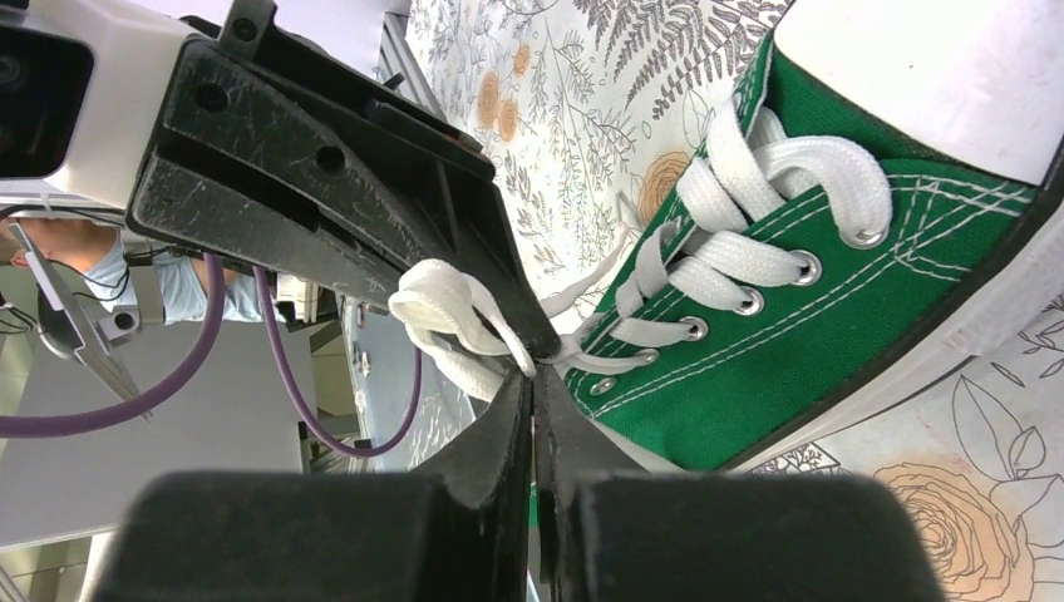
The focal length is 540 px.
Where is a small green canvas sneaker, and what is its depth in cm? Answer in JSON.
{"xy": [840, 264], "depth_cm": 12.6}
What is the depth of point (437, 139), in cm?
18.0
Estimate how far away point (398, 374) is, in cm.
64.2
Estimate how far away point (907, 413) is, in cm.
15.0
